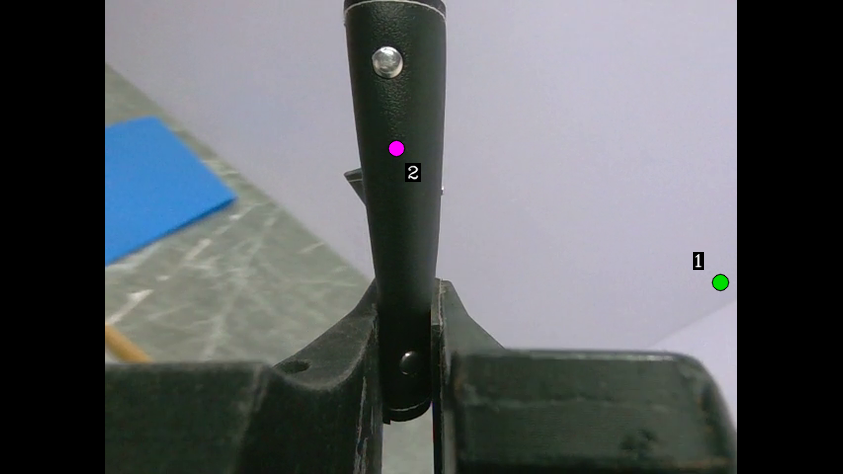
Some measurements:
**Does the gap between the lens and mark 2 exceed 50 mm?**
yes

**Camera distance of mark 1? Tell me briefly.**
The depth is 674 mm.

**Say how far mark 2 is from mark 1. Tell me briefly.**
About 761 mm, straight-line.

